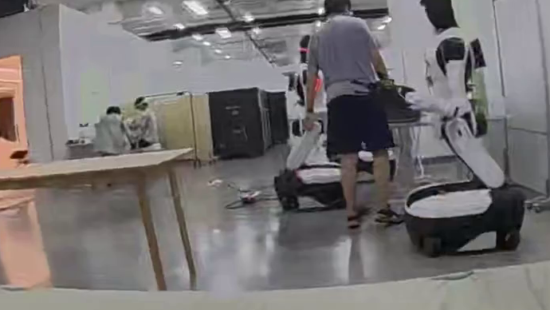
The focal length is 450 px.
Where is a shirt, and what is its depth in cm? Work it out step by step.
Location: (341, 49)
Endpoints: (332, 17), (348, 94)
Apparent size = sqrt((348 - 332)^2 + (94 - 17)^2) = 79 px
True size: about 56.5 cm
Distance from the camera = focal length * true size / apparent size = 450 * 56.5 / 79 = 321.8 cm
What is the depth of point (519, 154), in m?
3.582
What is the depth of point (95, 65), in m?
7.424
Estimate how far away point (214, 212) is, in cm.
436.3
